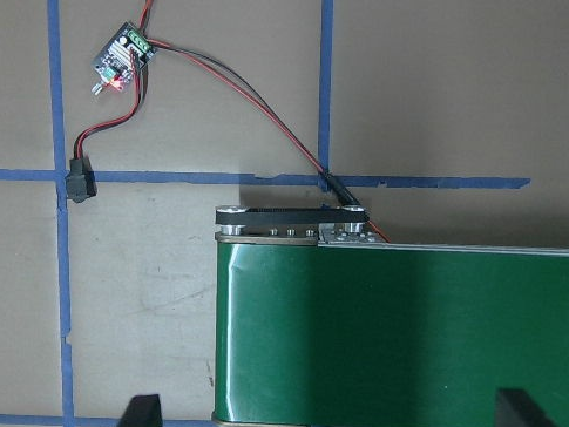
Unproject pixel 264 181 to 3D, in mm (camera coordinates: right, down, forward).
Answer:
(-18, -29, 493)

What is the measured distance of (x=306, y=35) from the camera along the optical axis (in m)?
0.474

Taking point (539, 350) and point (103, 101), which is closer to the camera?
point (539, 350)

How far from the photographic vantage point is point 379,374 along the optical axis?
1.447ft

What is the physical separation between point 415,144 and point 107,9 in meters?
0.296

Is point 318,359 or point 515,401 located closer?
point 515,401

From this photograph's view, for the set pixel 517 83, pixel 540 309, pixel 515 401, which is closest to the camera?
pixel 515 401

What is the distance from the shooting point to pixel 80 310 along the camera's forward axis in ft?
1.680

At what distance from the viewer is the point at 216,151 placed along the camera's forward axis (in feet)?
1.605

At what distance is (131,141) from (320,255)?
202 mm

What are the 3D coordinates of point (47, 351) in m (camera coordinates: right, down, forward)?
(-0.226, 0.131, 0.518)

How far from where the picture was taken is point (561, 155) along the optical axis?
49.0 cm

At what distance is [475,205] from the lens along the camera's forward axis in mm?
495

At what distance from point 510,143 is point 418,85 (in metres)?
0.099

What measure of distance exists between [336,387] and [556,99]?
316 millimetres

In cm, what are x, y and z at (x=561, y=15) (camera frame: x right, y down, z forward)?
(24.0, -17.2, 47.1)

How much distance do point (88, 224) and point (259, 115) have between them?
0.613ft

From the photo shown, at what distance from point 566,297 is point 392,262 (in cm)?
14.1

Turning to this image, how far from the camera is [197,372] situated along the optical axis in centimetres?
52.0

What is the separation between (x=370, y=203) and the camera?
495 mm

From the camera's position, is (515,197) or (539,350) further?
(515,197)

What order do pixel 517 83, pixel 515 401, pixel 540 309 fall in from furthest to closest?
pixel 517 83, pixel 540 309, pixel 515 401

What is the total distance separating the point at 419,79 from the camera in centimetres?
47.9
